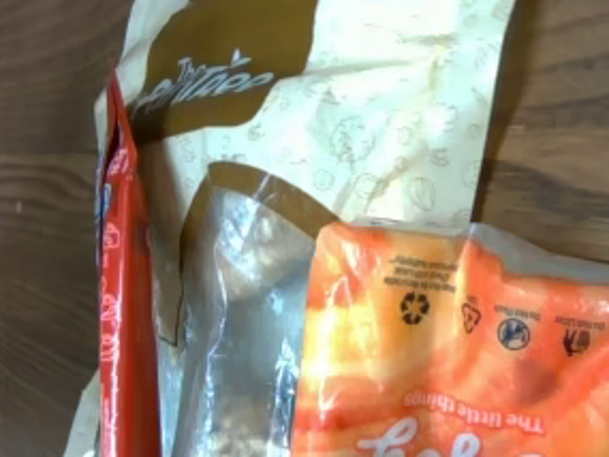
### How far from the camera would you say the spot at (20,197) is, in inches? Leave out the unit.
12.9

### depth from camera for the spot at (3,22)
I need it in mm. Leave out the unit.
355

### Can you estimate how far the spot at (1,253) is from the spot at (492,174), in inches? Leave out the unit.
11.0

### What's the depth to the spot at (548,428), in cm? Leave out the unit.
8.8

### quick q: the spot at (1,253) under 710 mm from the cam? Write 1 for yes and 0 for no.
1

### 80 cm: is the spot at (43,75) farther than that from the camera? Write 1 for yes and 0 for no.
0

